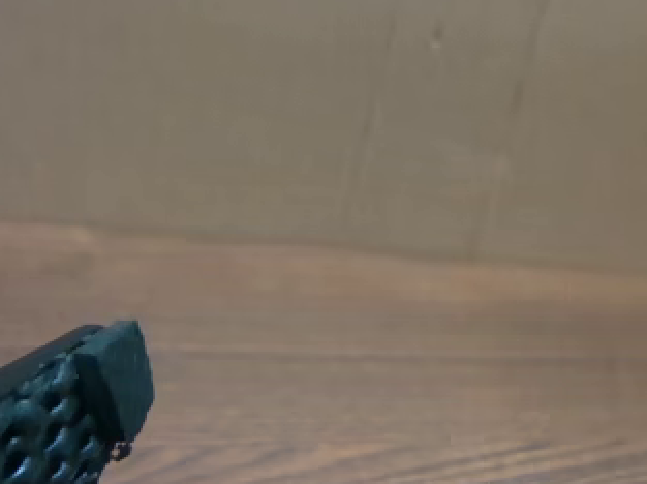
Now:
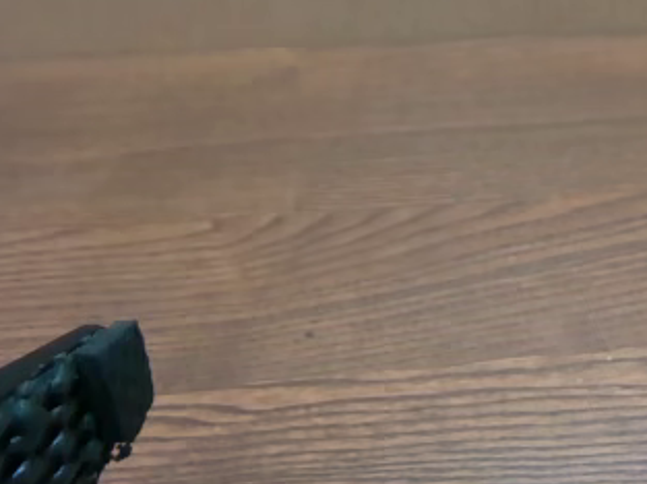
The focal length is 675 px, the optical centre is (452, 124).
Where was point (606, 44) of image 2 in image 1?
[401, 267]
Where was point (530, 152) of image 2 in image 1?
[309, 388]
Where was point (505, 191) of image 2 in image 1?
[277, 434]
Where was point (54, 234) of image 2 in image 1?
out of view
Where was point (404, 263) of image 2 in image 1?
out of view
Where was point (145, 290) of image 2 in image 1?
out of view
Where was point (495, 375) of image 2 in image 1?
out of view
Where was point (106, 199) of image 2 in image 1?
out of view
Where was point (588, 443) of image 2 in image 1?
out of view
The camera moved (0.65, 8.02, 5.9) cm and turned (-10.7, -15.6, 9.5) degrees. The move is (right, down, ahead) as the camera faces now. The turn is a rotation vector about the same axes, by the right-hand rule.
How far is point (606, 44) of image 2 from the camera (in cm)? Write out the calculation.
Match in image 1: (401, 267)
Lens distortion: small
Without the rotation = (401, 267) rotated by (10.7, 15.6, -9.5) degrees = (599, 131)
Parallax in y = 131 − 44 = 87 px
Pixels from centre = 131 − 124 = 7 px
Depth = (focal length × move down − pixels from centre × move ahead) ÷ parallax = (675 × 8.02 − 7 × 5.9) ÷ 87 = (5413.5 − 41.3) ÷ 87 = 5372.2 ÷ 87 = 61.7 cm
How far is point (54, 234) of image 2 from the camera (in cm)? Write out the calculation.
Match in image 1: out of view, so can't triangulate
Depth by eye ≈ 37.8 cm
